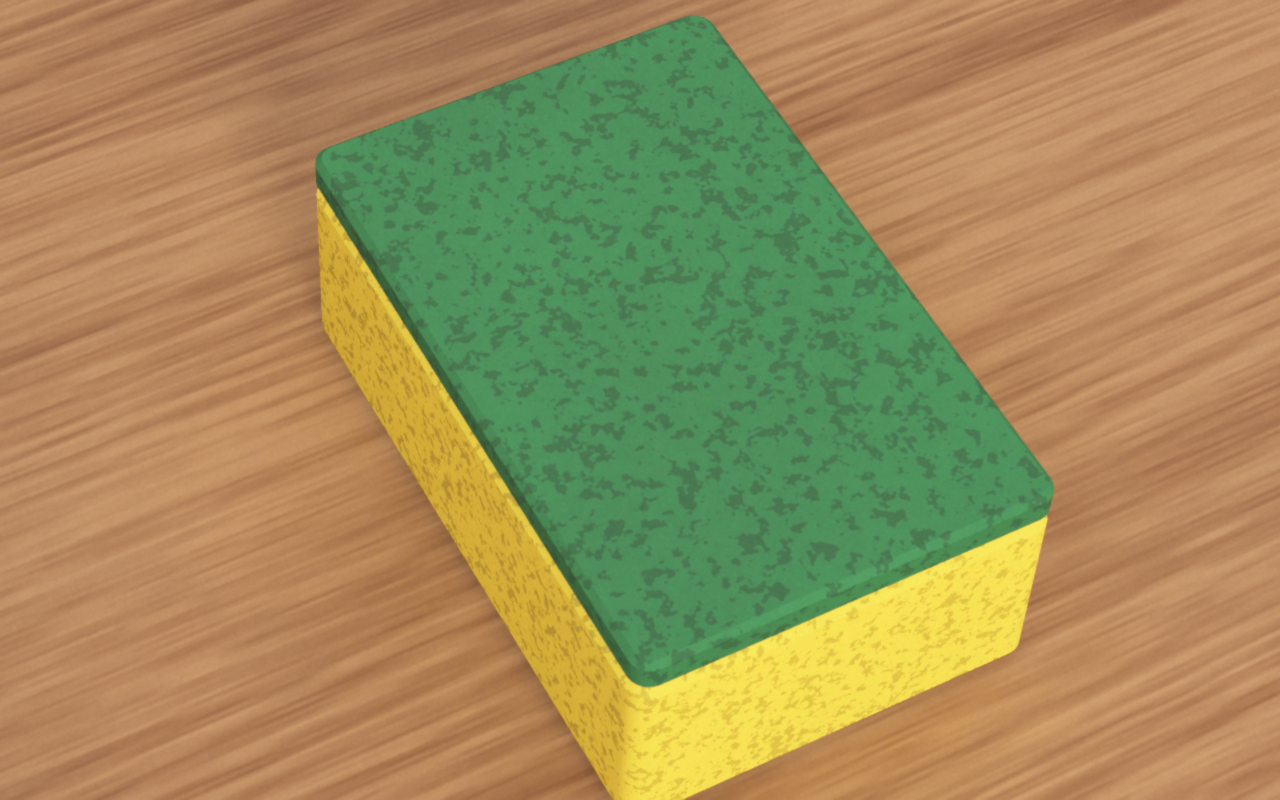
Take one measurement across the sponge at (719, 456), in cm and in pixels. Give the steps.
Real size ~ 10.8 cm
Opposite edges: (493, 87), (876, 711)
Apparent size = sqrt((876 - 493)**2 + (711 - 87)**2) = 732 px
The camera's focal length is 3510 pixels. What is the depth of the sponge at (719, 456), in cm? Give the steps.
Distance = focal length * real size / apparent size = 3510 * 10.8 / 732 = 51.8 cm
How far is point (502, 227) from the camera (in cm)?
50.6
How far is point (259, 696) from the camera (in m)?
0.50
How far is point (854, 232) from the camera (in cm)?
50.8
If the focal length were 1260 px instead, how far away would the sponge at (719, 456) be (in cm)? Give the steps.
Distance = focal length * real size / apparent size = 1260 * 10.8 / 732 = 18.6 cm
